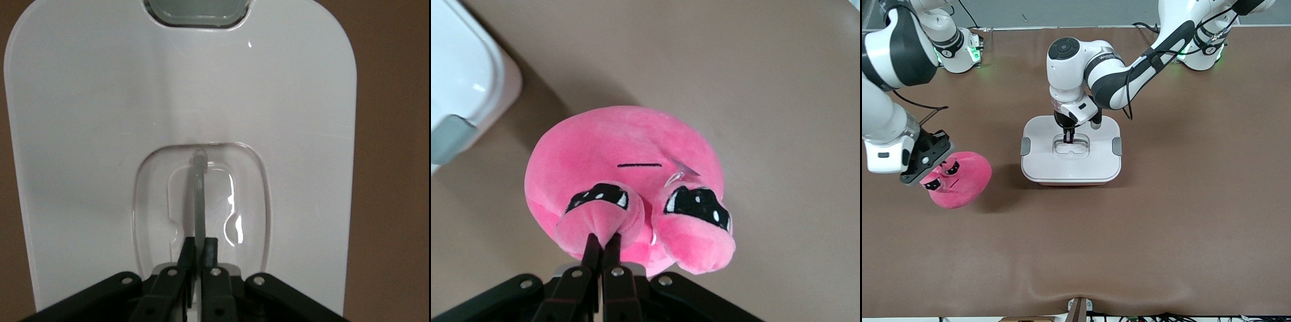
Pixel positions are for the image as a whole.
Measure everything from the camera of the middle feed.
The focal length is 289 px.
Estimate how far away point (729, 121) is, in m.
0.481
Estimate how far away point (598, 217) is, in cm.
16.1
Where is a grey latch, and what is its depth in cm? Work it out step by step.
Location: (449, 137)
Edges: (435, 127), (459, 151)
Apparent span = √((459 − 435)² + (151 − 127)²) = 34 px
True span ≈ 4.0 cm
Depth = focal length × true span / apparent span = 289 × 4.0 / 34 = 34.0 cm
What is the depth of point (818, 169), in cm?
48.7
